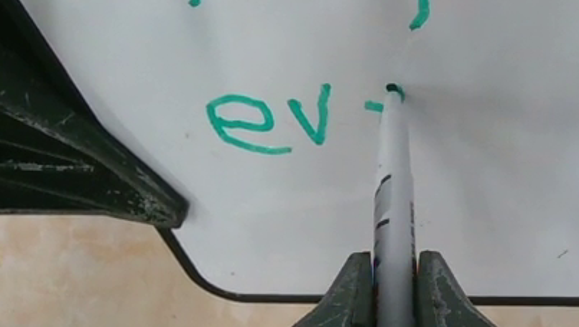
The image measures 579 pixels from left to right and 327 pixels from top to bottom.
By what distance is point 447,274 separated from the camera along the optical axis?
4.53 inches

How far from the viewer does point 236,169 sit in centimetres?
22.4

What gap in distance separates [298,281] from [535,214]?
105mm

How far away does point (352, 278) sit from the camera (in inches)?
4.50

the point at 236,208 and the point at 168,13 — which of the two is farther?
the point at 236,208

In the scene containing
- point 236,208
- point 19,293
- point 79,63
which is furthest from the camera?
point 19,293

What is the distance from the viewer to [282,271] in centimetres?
26.0

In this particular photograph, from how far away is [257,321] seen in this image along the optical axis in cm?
29.9

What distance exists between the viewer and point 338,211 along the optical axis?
0.740 feet

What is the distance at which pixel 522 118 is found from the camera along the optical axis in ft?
0.57

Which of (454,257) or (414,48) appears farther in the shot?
(454,257)

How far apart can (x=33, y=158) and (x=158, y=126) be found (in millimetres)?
45

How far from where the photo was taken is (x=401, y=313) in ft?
0.35

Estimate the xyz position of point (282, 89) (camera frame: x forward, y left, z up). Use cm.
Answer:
(19.3, 0.1, 2.2)

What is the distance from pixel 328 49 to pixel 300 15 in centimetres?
1.2

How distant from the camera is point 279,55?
0.18 m

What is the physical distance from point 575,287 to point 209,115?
5.80 inches

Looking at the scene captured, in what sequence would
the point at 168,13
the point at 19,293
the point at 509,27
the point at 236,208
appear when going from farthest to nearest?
the point at 19,293 → the point at 236,208 → the point at 168,13 → the point at 509,27

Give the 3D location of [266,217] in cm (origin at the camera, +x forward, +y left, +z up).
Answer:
(23.8, 0.8, -2.0)

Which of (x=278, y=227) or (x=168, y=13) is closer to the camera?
(x=168, y=13)

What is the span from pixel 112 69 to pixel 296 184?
68 millimetres

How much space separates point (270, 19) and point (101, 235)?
0.661 feet

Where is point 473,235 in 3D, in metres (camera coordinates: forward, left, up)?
(0.215, -0.066, -0.026)
